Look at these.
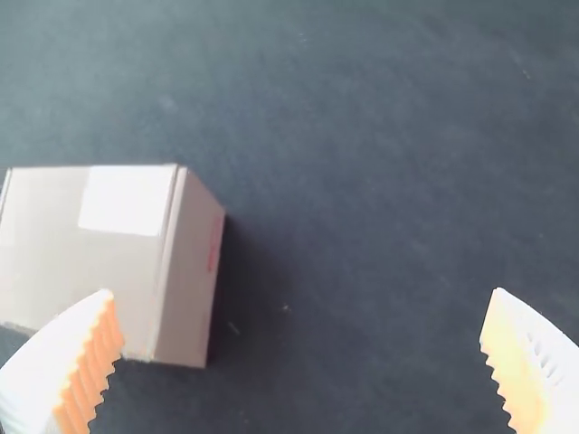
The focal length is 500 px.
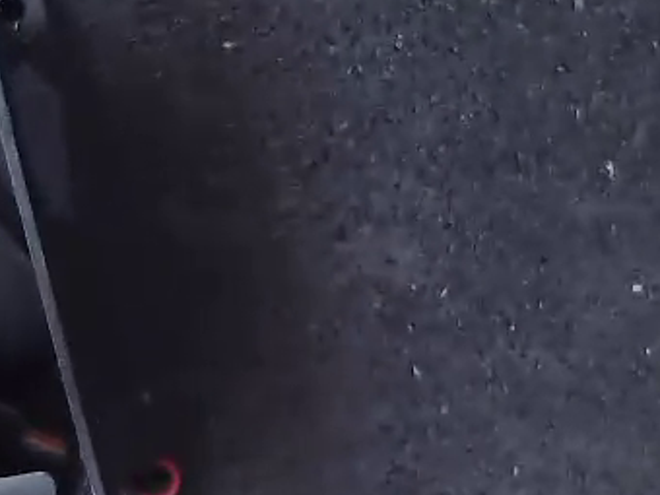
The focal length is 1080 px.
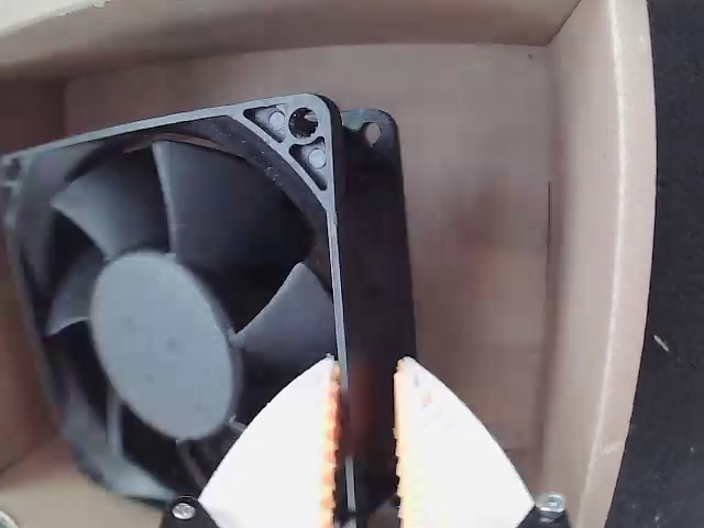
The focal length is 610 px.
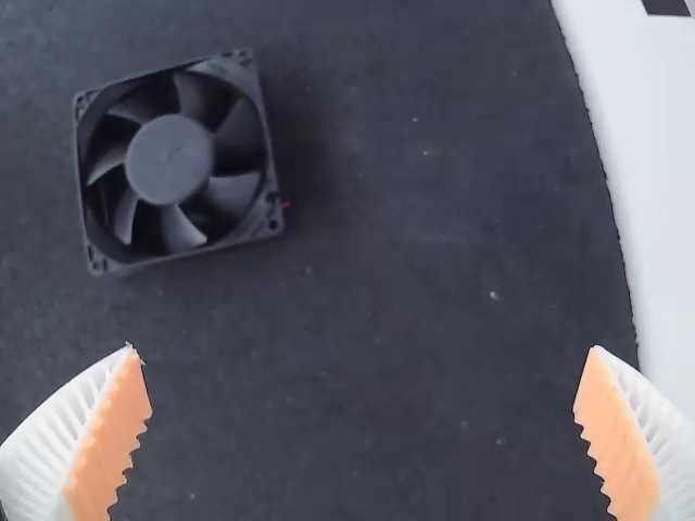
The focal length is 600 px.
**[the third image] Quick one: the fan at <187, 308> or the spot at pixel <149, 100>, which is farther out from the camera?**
the spot at pixel <149, 100>

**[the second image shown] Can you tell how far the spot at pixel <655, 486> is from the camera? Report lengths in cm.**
15.8 centimetres

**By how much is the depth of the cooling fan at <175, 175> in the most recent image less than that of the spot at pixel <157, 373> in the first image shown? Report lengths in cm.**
11.7 centimetres

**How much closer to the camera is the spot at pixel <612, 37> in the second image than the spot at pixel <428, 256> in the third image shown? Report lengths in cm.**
2.9 centimetres

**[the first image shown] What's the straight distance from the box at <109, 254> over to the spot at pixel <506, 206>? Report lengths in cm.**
29.3 centimetres

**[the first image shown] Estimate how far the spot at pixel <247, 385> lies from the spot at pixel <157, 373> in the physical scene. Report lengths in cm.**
7.5 centimetres

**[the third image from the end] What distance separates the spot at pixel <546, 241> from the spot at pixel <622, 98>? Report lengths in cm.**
2.4 centimetres

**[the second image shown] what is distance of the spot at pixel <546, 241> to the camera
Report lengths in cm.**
15.1 centimetres

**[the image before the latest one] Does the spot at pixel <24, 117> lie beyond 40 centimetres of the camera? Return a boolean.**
false

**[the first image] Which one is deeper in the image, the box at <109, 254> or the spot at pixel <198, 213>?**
the spot at pixel <198, 213>

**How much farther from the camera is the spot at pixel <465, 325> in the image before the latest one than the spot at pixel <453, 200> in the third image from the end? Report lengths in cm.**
2.8 centimetres

